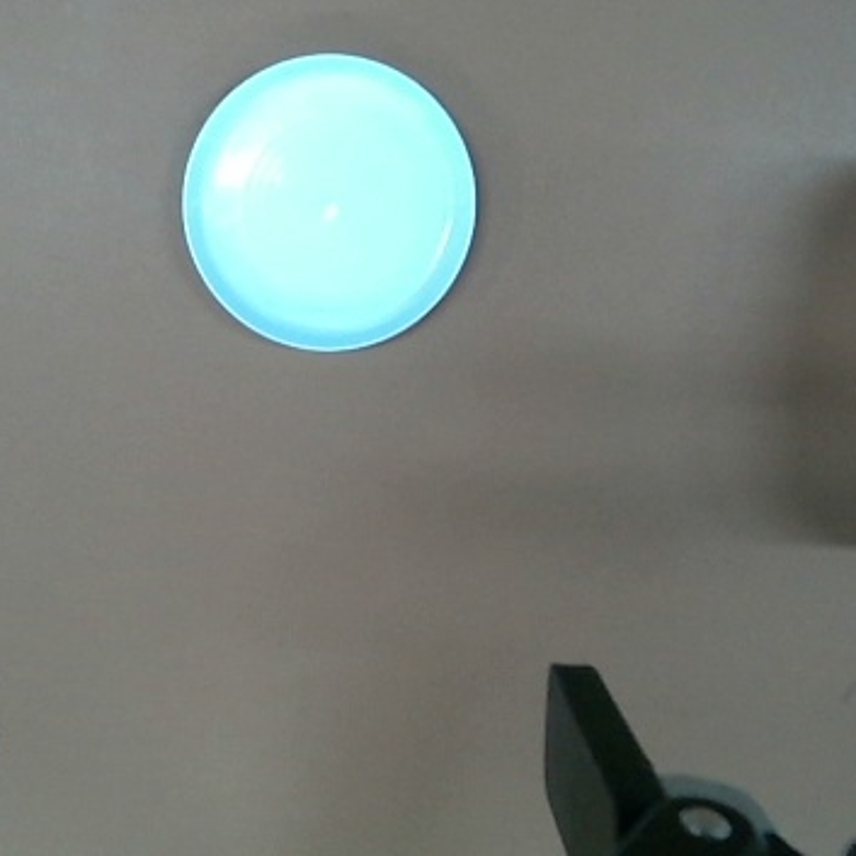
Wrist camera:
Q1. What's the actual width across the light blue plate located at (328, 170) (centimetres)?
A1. about 18.8 centimetres

